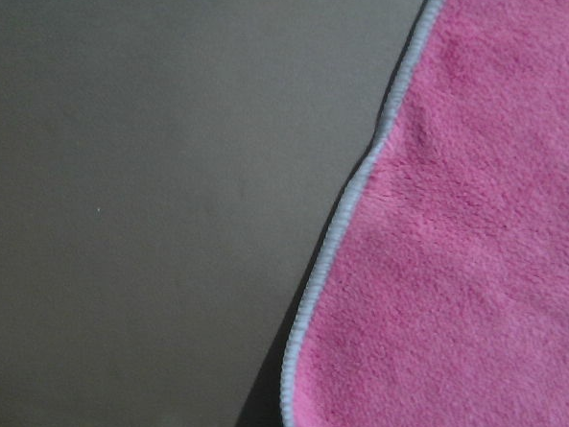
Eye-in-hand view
Is it more than 400 mm from the camera to the point at (4,173)?
=> No.
Which one is less deep in the scene, the point at (450,3) or the point at (28,333)?
=> The point at (28,333).
what is distance of the point at (317,138) to the camera
Roughly is fine.
=> 177 mm.
Please determine how far apart the point at (317,138) and the point at (201,292) are. Roughly is fine.
=> 74 mm.
Is the point at (323,231) less than 70 mm from the camera?
=> No.
Checking: how far is the point at (201,292) from my camera right now? Roughly is fine.
=> 167 mm.
In three-dimensional space, how far apart are the point at (323,231) and the point at (28,333)? Roughly is fine.
=> 114 mm.
